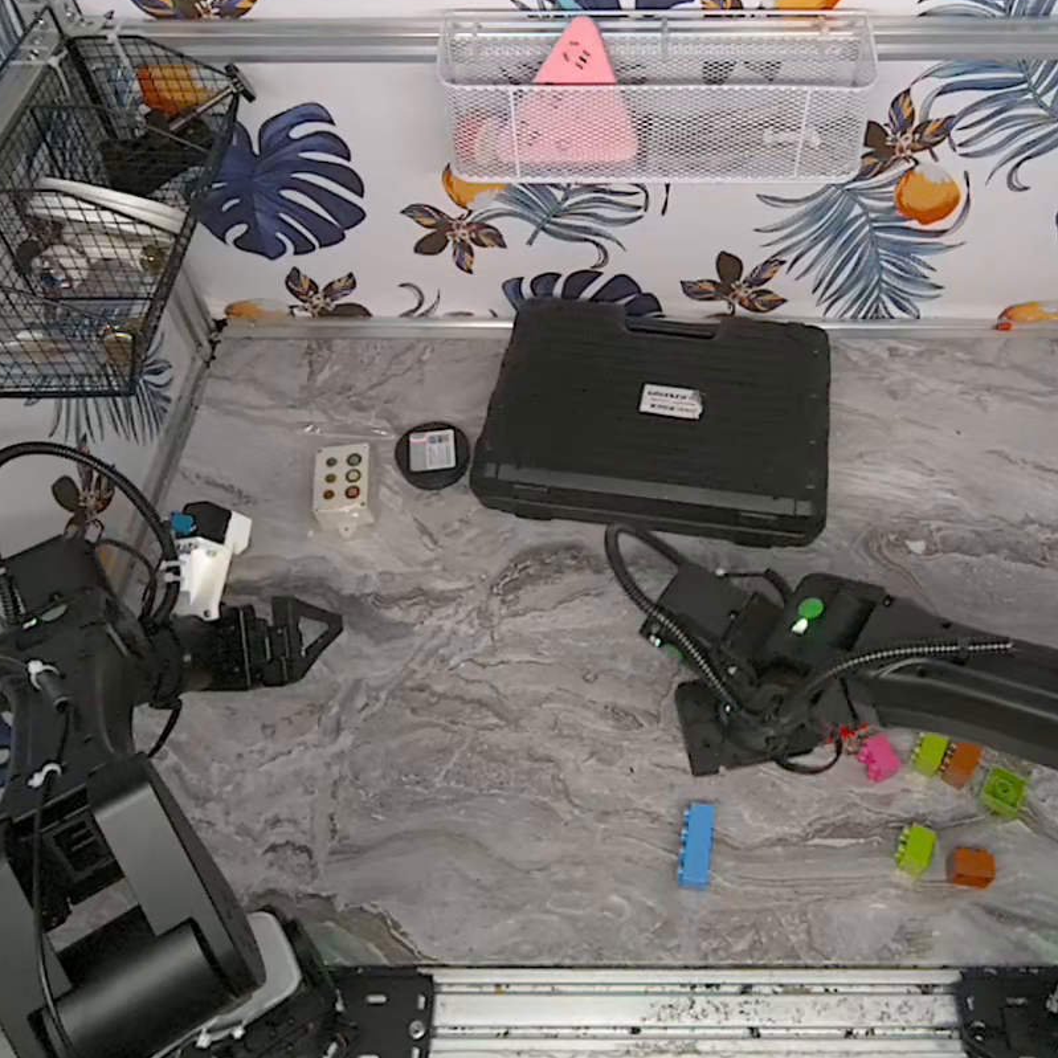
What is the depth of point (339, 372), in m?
1.203
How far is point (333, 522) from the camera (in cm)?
104.3
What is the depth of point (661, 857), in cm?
84.5
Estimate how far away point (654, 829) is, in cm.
86.2
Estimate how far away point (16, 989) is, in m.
0.415
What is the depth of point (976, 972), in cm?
79.1
